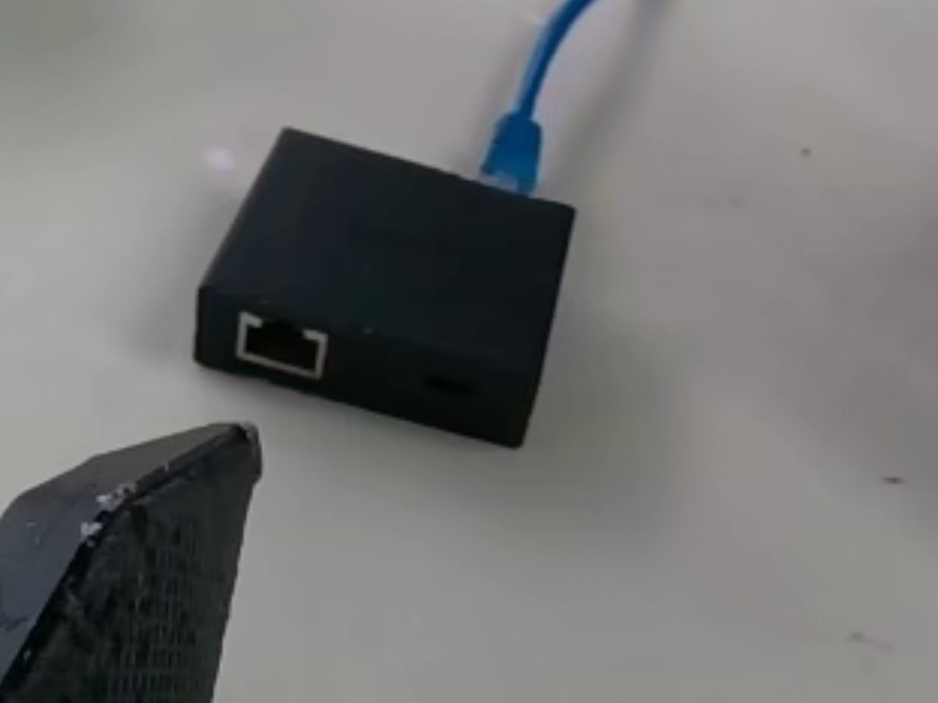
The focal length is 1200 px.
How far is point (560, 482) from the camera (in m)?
0.190
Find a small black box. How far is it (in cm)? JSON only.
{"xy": [380, 283], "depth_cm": 18.8}
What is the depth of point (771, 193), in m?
0.254
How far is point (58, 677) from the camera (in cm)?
6.6
